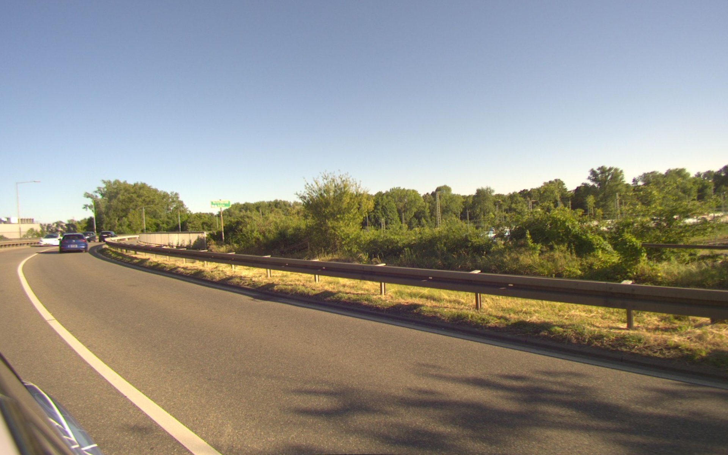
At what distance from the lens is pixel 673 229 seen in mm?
8968

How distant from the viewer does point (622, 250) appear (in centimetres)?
895

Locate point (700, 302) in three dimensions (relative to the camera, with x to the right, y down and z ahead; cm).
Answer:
(373, 81, 411)

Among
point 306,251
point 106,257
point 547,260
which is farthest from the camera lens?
point 106,257

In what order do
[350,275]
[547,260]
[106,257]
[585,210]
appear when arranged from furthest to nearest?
[106,257], [585,210], [547,260], [350,275]

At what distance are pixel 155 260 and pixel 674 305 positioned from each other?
1837 centimetres

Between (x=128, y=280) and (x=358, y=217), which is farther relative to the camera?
(x=358, y=217)

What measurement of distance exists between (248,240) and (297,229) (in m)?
3.00

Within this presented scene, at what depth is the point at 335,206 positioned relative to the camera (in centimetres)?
1374

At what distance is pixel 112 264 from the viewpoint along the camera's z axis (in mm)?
18376

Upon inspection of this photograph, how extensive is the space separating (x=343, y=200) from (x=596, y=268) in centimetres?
792

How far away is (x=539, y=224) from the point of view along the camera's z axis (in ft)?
32.7

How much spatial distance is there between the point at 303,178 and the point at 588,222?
30.3ft

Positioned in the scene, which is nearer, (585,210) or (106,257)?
(585,210)

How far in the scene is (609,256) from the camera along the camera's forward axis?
27.7 feet

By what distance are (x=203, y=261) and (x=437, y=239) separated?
24.4 feet

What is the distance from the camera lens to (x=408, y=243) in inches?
473

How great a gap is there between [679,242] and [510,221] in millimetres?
3668

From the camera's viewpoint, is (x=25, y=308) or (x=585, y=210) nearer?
(x=25, y=308)

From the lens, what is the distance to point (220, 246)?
757 inches

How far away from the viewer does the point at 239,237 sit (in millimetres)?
17100

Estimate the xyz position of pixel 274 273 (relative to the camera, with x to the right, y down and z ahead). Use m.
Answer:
(-2.43, 1.32, 10.92)

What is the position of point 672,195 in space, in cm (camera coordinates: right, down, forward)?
(737, -71, 887)
